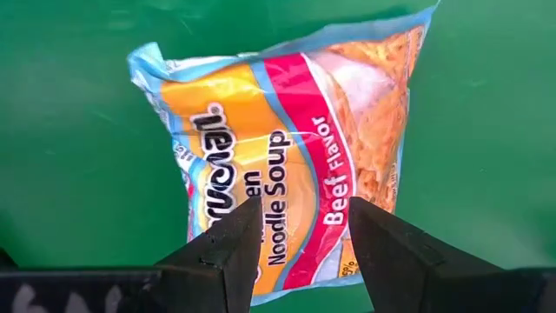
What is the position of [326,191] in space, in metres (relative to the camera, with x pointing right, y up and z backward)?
(0.019, -0.013, -0.115)

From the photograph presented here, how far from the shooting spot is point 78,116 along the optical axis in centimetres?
13.8

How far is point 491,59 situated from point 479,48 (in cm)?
1.0

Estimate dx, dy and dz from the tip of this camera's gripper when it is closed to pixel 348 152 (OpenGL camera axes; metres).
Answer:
(0.017, 0.022, -0.002)

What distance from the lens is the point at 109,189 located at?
158mm

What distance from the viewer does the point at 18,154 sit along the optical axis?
5.69 inches

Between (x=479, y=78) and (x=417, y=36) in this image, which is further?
(x=479, y=78)

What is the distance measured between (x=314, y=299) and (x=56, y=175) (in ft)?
0.635

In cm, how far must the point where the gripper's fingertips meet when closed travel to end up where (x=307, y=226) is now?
1.3

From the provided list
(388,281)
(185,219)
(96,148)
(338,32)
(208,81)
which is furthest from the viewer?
(185,219)

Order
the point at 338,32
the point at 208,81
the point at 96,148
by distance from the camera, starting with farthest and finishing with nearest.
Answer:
the point at 96,148 > the point at 338,32 > the point at 208,81

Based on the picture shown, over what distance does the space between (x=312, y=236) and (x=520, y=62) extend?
5.58 inches

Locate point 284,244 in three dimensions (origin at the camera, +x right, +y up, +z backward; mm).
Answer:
(2, -36, -120)

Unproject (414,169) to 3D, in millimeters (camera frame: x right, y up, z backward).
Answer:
(82, -6, -171)

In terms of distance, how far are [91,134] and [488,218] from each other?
0.256 metres

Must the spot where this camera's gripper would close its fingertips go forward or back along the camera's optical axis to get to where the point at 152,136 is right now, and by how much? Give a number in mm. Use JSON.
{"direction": "forward", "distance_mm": 36}

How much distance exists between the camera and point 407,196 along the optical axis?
181mm

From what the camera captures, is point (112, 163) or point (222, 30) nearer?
point (222, 30)

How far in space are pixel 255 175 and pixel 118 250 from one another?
0.130 meters

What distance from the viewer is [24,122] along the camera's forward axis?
0.451 feet

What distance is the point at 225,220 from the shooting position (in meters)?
0.083

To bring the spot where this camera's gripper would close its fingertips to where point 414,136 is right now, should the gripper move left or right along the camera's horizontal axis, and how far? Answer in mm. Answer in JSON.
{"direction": "right", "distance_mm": 67}

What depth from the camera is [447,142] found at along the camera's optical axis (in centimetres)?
16.4

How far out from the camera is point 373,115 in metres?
0.111

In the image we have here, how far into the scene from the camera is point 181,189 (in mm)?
163

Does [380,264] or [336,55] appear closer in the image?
[380,264]

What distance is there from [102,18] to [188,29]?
36 millimetres
